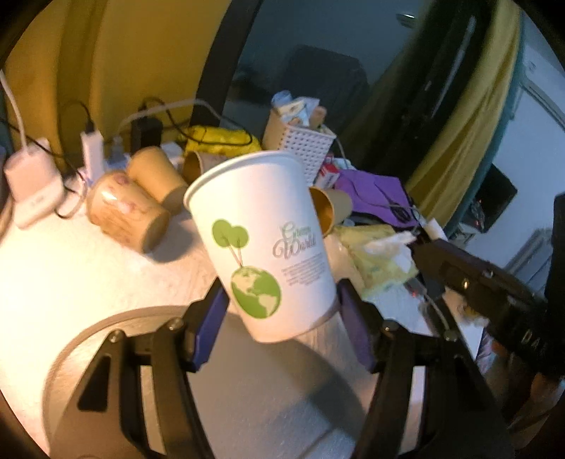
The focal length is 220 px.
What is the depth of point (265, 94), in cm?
42.7
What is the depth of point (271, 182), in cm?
9.5
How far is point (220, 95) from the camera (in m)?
0.333
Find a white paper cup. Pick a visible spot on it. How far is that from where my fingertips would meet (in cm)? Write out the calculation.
Where the fingertips would meet: at (280, 284), depth ≈ 13.1 cm
White paper cup: at (251, 208), depth ≈ 9.2 cm
Forward = object depth − fingertip depth = 9.2 − 13.1 = -3.9 cm
Right of the fingertips ≈ -1.2 cm
Down from the fingertips ≈ -4.3 cm
Distance = √(forward² + right² + down²) = √((-3.9)² + (-1.2)² + (-4.3)²) = 5.9 cm
